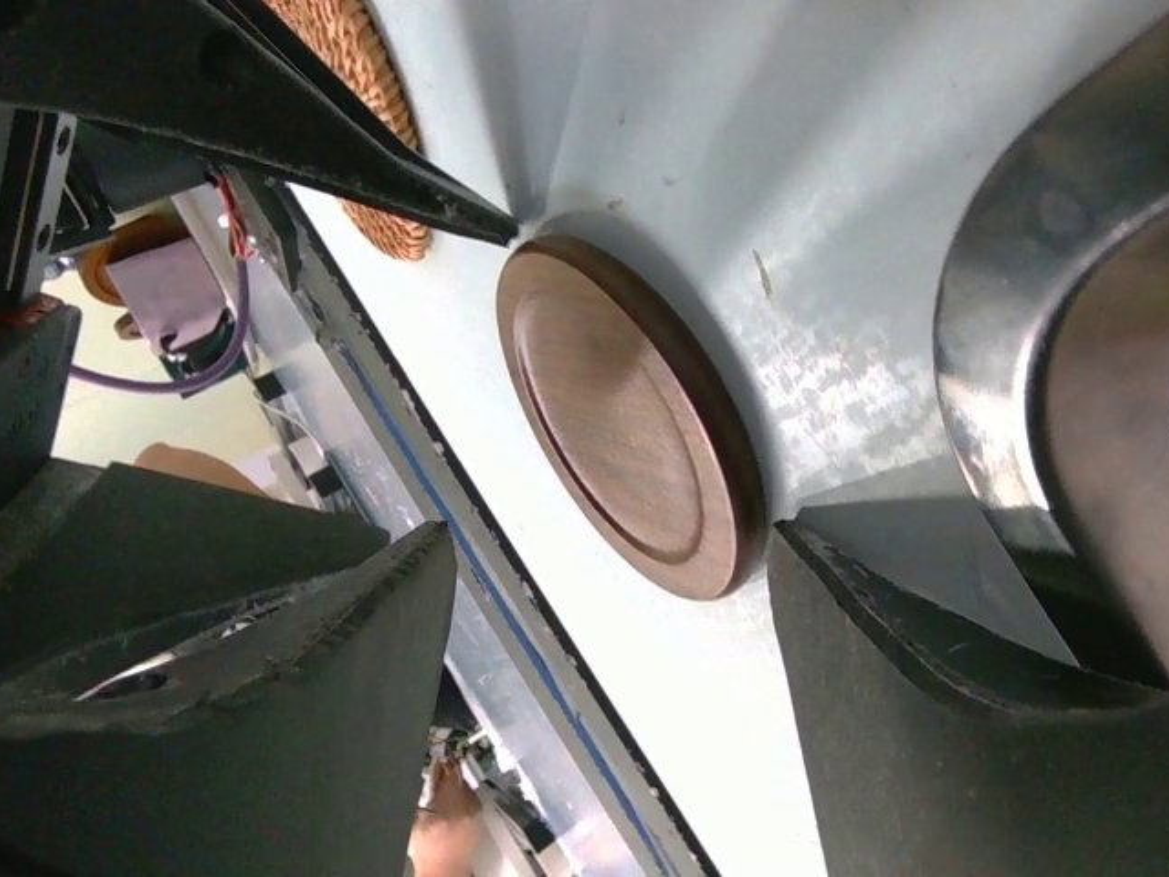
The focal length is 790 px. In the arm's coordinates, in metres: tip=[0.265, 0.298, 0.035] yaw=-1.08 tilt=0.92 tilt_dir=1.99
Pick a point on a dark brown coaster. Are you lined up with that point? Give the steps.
Dark brown coaster: pixel (629, 406)
Where the gripper would land if lowered straight down: (681, 489)
Offset right in the picture ≈ -0.017 m
Offset up in the picture ≈ 0.009 m
Picture right, in the arm's axes = (cos(yaw), sin(yaw)) = (cos(-1.08), sin(-1.08)) = (0.471, -0.882)
Picture up, in the arm's axes = (-sin(yaw), cos(yaw)) = (0.882, 0.471)
Move = offset right · picture right + offset up · picture up = -0.017 · (0.471, -0.882) + 0.009 · (0.882, 0.471) = (0.000, 0.019) m
Target = tip + move = (0.265, 0.298) + (0.000, 0.019) = (0.265, 0.317) m
Distance to move = √(0.000² + 0.019²) = 0.019 m
Lined up (within 0.02 m)? 0.019 < 0.02, so yes
